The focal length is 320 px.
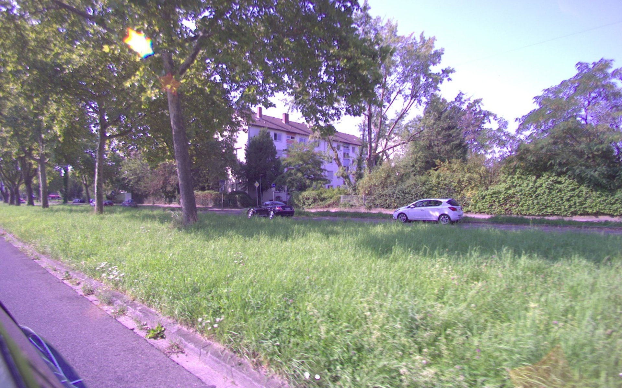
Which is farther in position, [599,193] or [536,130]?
[536,130]

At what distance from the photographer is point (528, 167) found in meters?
21.4

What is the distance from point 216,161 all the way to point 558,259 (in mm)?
41430

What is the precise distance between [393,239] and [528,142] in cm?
1773

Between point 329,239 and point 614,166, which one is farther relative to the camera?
point 614,166

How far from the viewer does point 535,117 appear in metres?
18.2

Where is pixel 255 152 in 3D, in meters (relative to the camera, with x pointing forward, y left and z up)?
(47.19, 7.37, 5.79)

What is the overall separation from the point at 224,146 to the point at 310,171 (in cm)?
1148

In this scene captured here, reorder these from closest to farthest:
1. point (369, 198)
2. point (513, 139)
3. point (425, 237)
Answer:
point (425, 237), point (513, 139), point (369, 198)

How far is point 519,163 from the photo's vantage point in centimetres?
2142

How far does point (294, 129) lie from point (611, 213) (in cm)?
4682

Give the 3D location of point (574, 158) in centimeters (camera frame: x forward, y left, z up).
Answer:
(1900, -1577, 195)

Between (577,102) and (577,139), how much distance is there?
2.72 metres

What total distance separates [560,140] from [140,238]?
22339 millimetres

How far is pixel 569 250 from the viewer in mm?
5829

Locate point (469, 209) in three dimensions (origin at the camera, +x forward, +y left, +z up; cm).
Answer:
(2312, -1166, -115)

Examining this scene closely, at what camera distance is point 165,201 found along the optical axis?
59.0 meters

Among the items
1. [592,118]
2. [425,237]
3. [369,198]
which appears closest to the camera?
[425,237]

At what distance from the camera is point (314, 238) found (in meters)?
7.86

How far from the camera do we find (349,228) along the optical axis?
9.74 m

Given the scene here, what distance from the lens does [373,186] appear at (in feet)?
95.4

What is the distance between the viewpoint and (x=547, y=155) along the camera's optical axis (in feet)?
68.9

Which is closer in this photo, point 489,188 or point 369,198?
point 489,188
